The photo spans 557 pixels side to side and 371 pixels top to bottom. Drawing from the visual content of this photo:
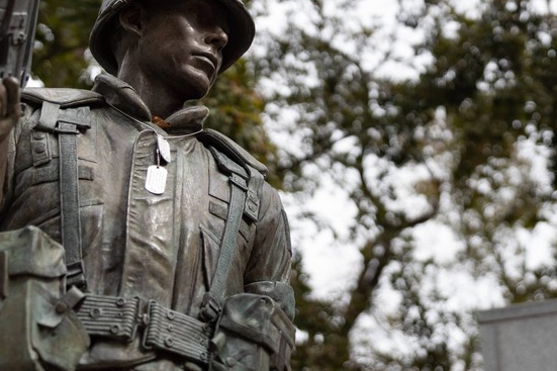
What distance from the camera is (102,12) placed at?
3627 mm

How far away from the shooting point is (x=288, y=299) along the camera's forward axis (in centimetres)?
335

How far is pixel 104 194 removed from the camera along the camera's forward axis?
3173mm

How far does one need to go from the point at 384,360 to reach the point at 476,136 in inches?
241

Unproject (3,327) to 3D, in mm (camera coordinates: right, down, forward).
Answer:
(-673, 347, 2605)

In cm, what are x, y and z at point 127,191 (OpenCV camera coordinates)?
(-45, 2, 318)

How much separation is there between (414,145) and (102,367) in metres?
11.3

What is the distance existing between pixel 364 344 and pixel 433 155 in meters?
3.62

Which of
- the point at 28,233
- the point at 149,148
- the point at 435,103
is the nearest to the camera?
the point at 28,233

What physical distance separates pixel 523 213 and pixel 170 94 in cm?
1388

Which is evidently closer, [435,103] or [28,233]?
[28,233]

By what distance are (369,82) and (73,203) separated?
1160 cm

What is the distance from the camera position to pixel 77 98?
3388 mm

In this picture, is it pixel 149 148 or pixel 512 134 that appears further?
pixel 512 134

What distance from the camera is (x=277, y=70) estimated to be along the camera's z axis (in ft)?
47.9

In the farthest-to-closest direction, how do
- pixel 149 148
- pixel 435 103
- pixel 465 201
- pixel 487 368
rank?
1. pixel 465 201
2. pixel 435 103
3. pixel 487 368
4. pixel 149 148

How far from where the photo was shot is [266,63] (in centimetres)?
1457

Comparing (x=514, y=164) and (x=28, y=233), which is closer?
(x=28, y=233)

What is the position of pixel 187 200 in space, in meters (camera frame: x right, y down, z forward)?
(-0.28, 0.05, 3.30)

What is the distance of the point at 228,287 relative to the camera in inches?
129

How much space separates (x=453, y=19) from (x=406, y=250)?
14.1 feet

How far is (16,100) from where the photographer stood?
2.75 metres

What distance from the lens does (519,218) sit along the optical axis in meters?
16.8
